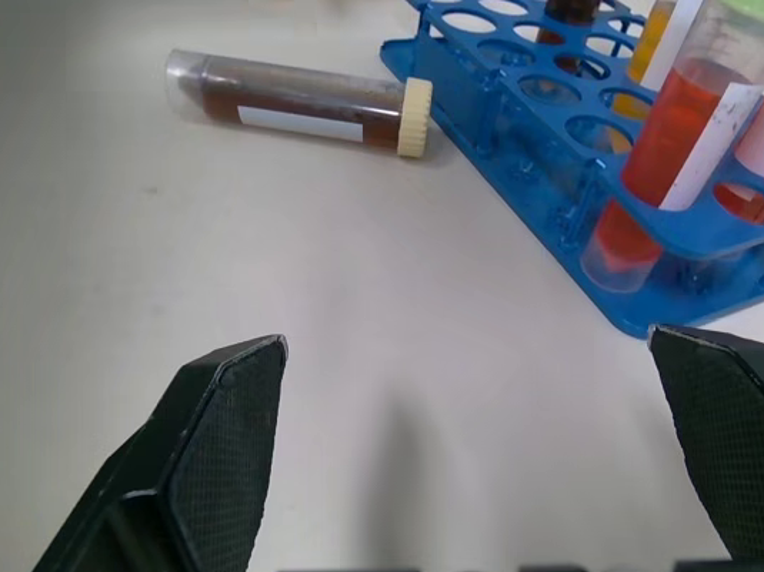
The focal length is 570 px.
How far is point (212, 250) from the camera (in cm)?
20.2
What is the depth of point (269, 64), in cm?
24.2
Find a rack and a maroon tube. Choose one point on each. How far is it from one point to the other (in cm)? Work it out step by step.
Rack: at (506, 103), depth ≈ 25.3 cm
Maroon tube: at (282, 106), depth ≈ 24.0 cm
Difference in the image plane ≈ 9.8 cm
Depth difference = 25.3 − 24.0 = 1.3 cm
Distance = √(difference in the image plane² + depth difference²) = √(9.8² + 1.3²) = 9.9 cm
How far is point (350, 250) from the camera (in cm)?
21.5
